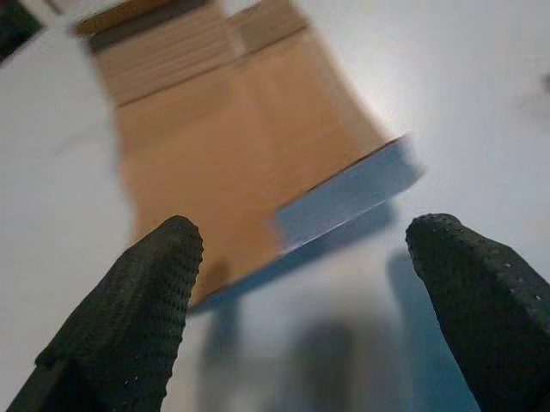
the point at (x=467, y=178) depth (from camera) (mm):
139
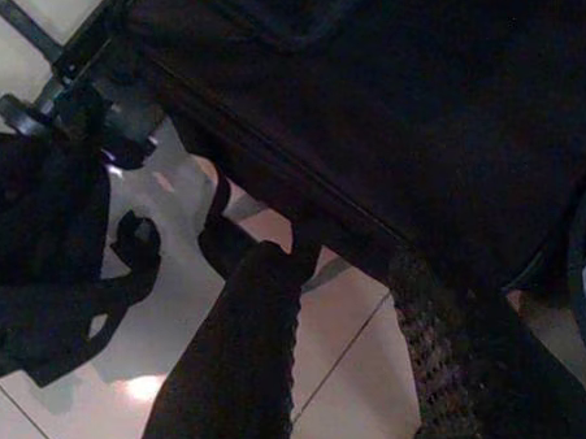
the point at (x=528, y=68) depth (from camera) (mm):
385
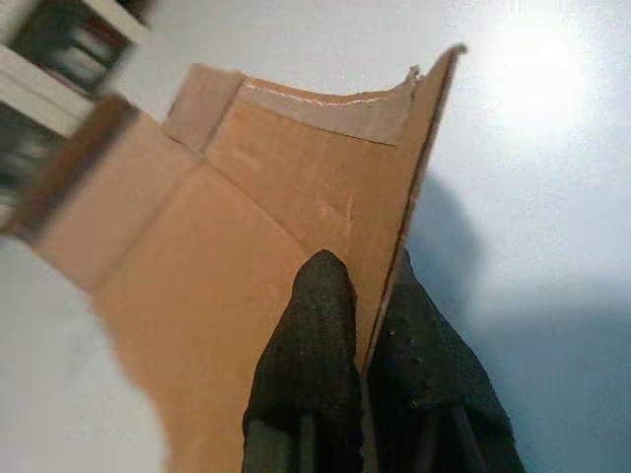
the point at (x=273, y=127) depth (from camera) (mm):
176
